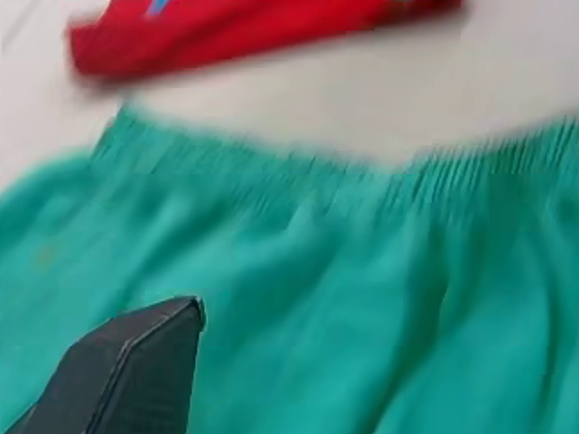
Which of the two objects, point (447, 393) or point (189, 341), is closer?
point (189, 341)

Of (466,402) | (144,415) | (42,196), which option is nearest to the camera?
(144,415)

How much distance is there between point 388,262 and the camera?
221 millimetres

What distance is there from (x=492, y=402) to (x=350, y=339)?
46 millimetres

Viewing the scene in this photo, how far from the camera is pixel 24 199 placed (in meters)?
0.326

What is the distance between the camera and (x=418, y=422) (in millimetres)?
178

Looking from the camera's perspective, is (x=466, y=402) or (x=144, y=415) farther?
(x=466, y=402)

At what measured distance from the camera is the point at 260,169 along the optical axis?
293mm

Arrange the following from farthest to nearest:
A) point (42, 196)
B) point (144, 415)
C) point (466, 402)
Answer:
point (42, 196) > point (466, 402) > point (144, 415)

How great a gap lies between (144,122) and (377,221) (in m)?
0.159

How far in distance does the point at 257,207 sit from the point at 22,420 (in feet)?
0.680

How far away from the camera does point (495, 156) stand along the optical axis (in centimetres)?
24.8

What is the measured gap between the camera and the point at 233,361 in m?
0.217

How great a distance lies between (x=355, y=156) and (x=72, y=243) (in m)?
0.123

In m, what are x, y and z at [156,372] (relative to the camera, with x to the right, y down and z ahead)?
(-0.015, 0.018, 0.082)

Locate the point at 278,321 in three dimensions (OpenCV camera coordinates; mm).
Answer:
(-3, 33, 225)

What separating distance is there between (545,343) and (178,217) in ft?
0.506

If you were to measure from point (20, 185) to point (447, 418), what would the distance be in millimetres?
235

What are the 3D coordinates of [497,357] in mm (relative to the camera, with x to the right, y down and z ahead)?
(57, 38, 186)

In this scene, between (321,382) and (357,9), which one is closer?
(321,382)

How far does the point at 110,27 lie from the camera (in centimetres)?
42.2

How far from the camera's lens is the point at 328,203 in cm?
26.1

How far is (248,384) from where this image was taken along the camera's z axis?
0.679 ft
